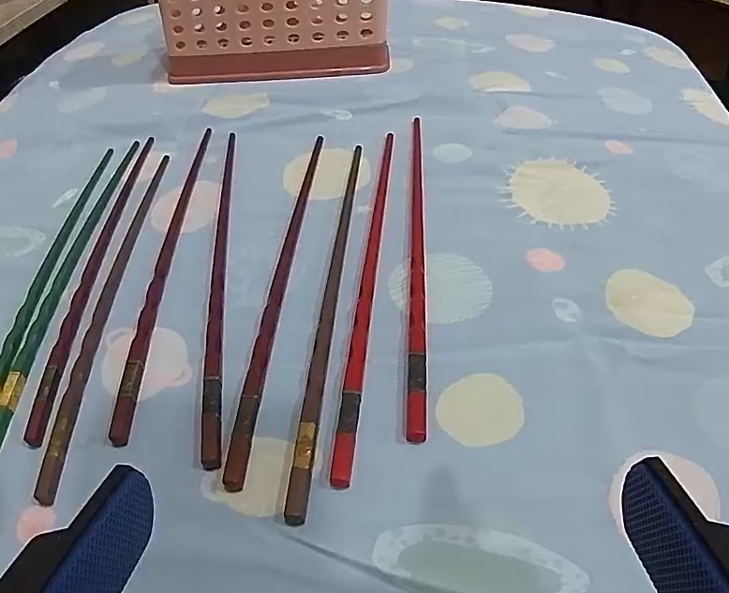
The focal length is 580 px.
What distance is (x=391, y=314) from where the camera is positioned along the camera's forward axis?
26.3cm

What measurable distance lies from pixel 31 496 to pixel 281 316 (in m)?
0.138

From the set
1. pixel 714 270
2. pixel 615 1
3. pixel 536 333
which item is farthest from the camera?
pixel 615 1

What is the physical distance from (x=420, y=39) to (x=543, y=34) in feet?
0.426

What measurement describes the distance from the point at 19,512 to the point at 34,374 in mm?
72

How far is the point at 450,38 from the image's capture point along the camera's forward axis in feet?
1.635

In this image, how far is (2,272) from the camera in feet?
0.959

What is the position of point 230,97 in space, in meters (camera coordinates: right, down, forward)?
(-0.101, -0.150, 0.413)

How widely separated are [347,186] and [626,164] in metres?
0.183

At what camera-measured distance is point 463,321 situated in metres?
0.258

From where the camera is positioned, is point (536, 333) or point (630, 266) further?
point (630, 266)

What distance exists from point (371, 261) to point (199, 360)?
0.095 metres

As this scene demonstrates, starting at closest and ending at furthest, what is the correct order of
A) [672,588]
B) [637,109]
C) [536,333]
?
1. [672,588]
2. [536,333]
3. [637,109]

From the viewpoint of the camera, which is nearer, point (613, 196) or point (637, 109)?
point (613, 196)

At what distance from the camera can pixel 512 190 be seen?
0.325 meters

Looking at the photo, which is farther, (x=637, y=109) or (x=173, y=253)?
(x=637, y=109)

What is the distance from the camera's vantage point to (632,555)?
6.98 inches

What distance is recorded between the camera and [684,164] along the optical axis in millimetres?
350

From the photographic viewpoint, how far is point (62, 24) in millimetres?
634

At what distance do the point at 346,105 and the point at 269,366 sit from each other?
22.2cm

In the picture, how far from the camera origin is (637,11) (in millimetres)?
811

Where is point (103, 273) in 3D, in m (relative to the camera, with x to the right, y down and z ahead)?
(-0.139, -0.013, 0.288)

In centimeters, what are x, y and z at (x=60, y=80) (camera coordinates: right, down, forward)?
(-29.4, -20.8, 47.7)
